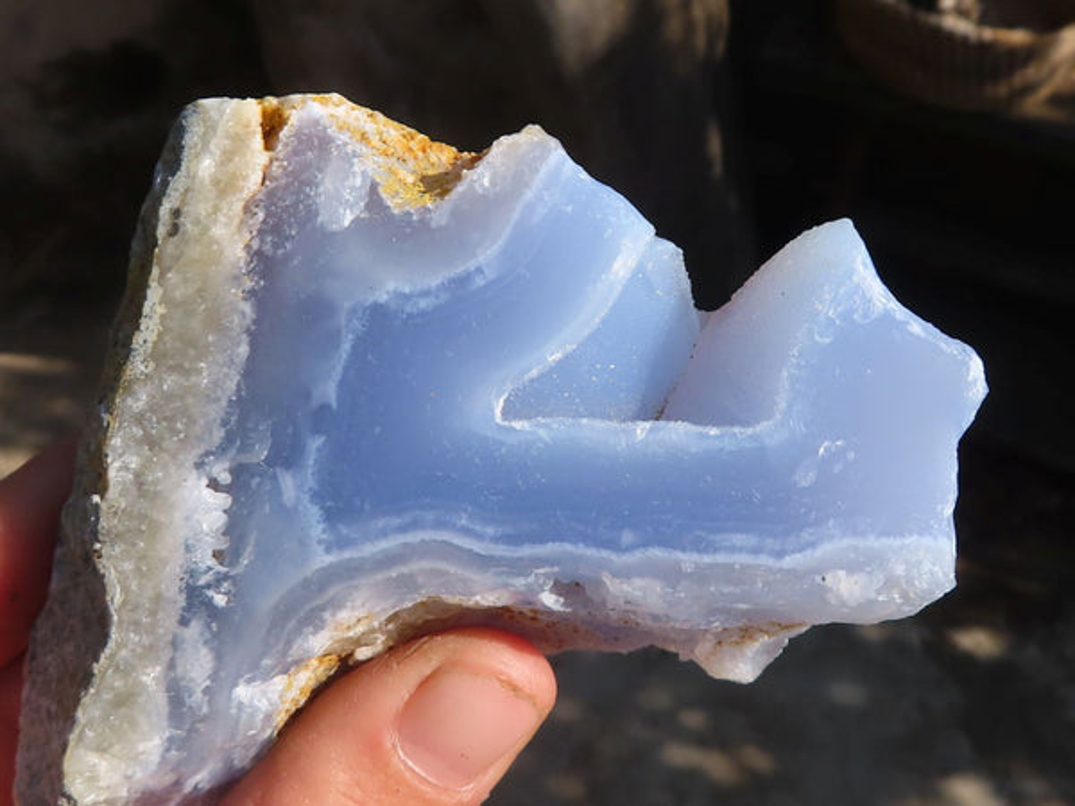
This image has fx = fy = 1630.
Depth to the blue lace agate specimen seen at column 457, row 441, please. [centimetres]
18.0 centimetres.
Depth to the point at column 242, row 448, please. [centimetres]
18.0 centimetres.
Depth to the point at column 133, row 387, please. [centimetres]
17.8 centimetres.
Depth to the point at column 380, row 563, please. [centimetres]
18.2 centimetres.
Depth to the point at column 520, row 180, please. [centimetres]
18.2 centimetres.
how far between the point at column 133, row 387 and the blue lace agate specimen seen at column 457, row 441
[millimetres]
It comes to 36 millimetres.
